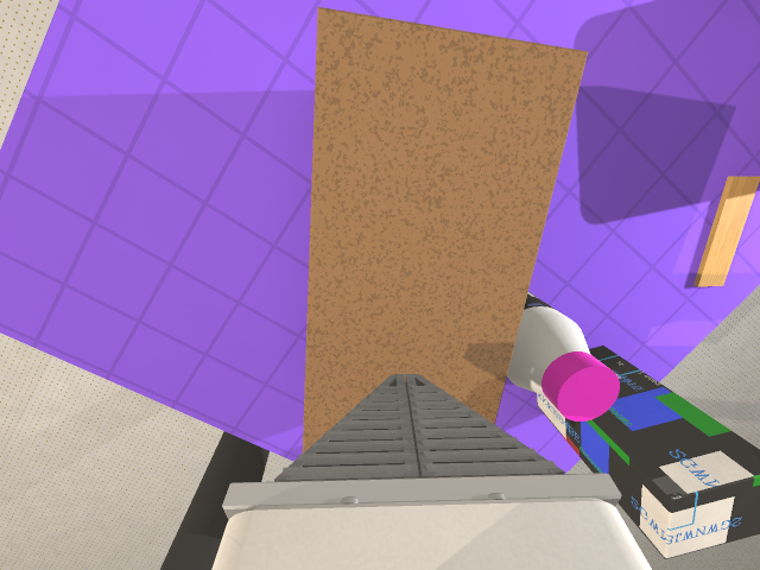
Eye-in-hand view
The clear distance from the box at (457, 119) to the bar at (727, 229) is 21 centimeters.
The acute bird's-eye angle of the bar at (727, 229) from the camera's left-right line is 90°.
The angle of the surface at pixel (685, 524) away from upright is 90°.
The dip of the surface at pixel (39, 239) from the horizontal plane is 0°.
